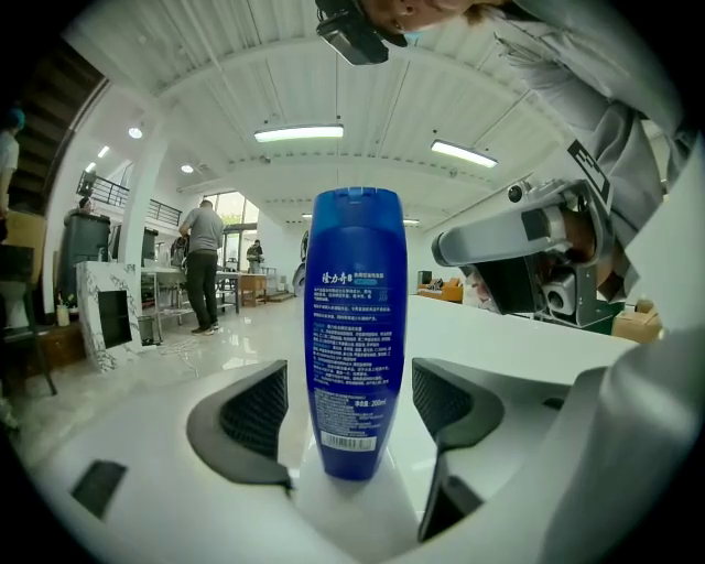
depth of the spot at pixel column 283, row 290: 5.43m
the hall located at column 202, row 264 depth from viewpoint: 1.54m
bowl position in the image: no bowl visible
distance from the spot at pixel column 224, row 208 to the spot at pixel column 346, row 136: 6.35m
